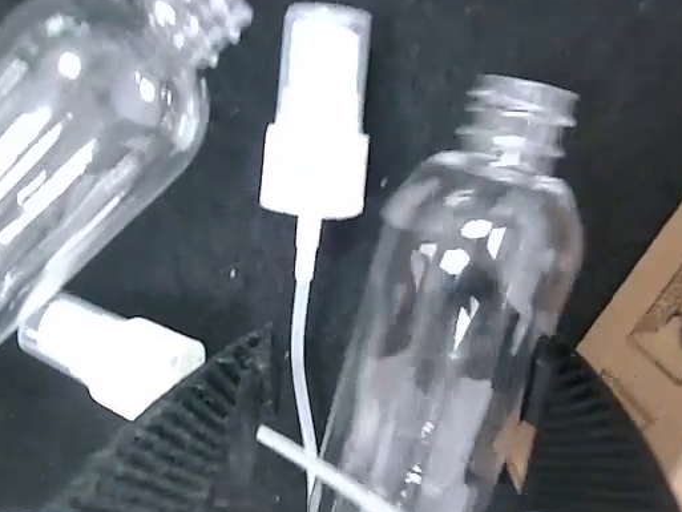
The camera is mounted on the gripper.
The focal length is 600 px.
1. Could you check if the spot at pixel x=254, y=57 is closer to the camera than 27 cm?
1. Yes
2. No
1.
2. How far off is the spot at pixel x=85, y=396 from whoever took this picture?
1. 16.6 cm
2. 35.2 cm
1.
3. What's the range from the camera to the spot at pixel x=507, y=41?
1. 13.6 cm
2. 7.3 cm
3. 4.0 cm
1.
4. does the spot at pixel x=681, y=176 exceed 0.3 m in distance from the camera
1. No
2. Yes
1.
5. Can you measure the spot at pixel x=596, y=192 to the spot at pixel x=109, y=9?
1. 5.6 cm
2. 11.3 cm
2.
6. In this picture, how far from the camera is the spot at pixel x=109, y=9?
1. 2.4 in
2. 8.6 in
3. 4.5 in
3.
